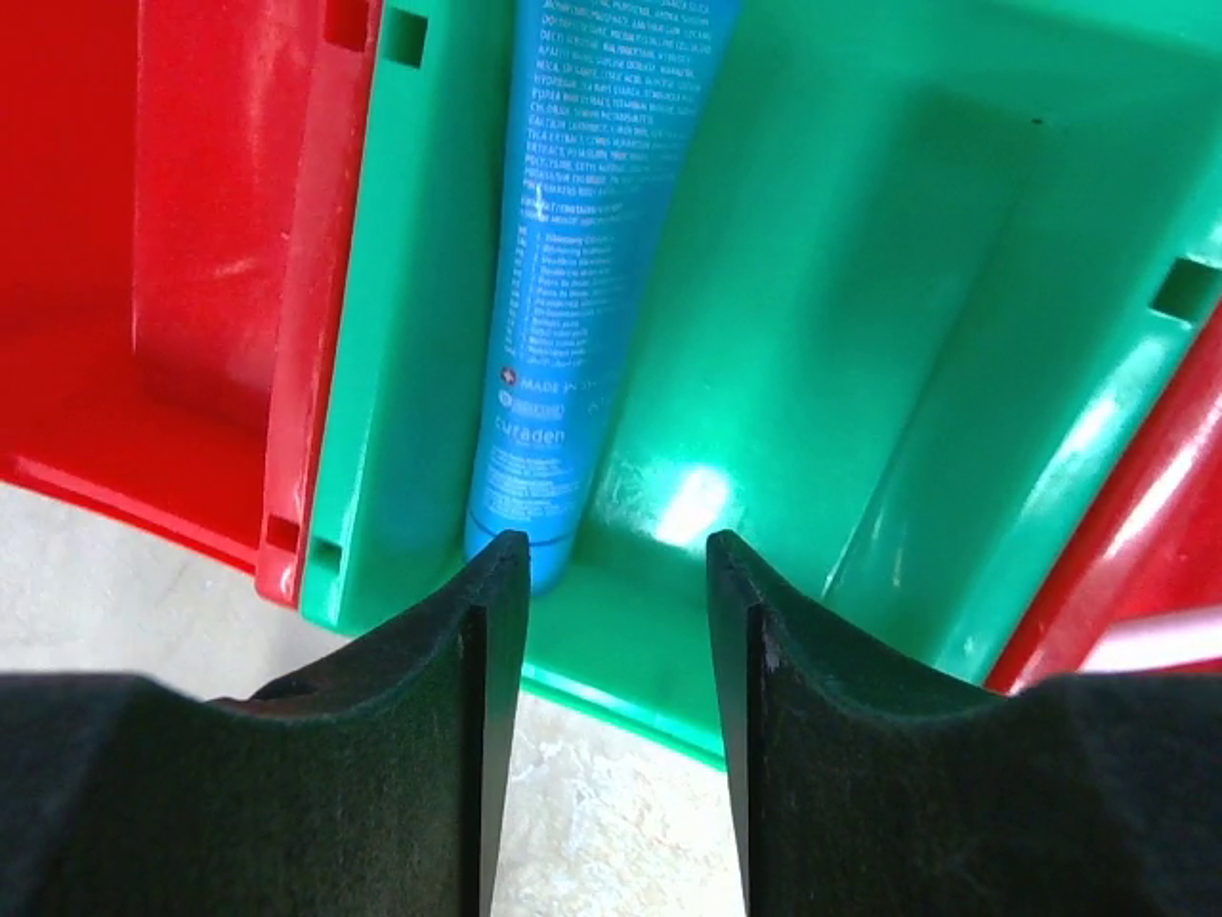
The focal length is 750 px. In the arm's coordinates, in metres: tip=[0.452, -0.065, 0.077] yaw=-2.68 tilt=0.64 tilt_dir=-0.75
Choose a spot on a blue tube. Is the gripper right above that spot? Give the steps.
Blue tube: at (613, 75)
Where the gripper would land: (672, 468)
Gap right in the picture ≈ 0.000 m
Gap up in the picture ≈ 0.086 m
Picture right, in the arm's axes = (cos(yaw), sin(yaw)) = (cos(-2.68), sin(-2.68)) = (-0.895, -0.445)
Picture up, in the arm's axes = (-sin(yaw), cos(yaw)) = (0.445, -0.895)
Move = gap right · picture right + gap up · picture up = 0.000 · (-0.895, -0.445) + 0.086 · (0.445, -0.895) = (0.038, -0.077) m
New position = tip + move = (0.452, -0.065) + (0.038, -0.077) = (0.490, -0.142) m
Length of the move = √(0.038² + (-0.077)²) = 0.086 m
Lined up (within 0.02 m)? 0.086 ≥ 0.02, so no
